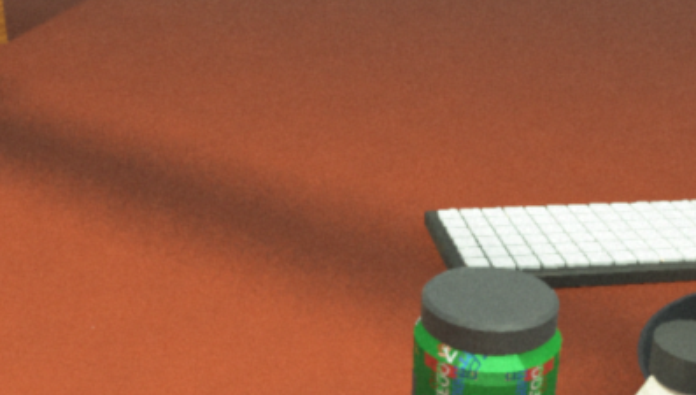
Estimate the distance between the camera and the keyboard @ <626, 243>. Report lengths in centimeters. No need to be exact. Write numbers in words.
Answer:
seventy-four centimetres
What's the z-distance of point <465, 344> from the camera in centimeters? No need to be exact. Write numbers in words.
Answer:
forty centimetres
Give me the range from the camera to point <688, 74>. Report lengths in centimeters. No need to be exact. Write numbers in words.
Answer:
one hundred thirty-three centimetres
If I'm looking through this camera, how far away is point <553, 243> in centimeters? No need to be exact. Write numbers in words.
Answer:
seventy-four centimetres
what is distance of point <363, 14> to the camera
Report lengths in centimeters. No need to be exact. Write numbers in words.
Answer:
one hundred sixty-seven centimetres
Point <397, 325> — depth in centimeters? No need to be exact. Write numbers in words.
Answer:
sixty-five centimetres
